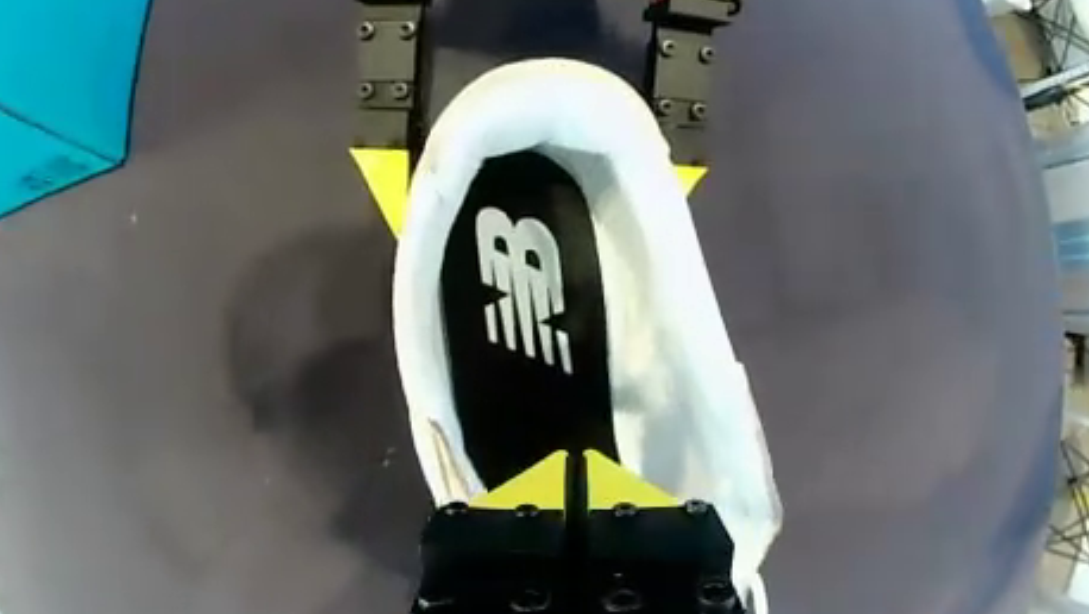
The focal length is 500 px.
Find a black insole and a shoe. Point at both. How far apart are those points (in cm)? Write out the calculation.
Black insole: at (521, 286), depth ≈ 17.0 cm
Shoe: at (559, 322), depth ≈ 17.4 cm
Difference across the image ≈ 1.8 cm
Depth difference = 17.4 - 17.0 = 0.4 cm
Straight-line distance = √(difference across the image² + depth difference²) = √(1.8² + 0.4²) = 1.8 cm
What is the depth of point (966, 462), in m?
0.257
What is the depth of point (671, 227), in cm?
12.5
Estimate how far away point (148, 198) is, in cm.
17.3
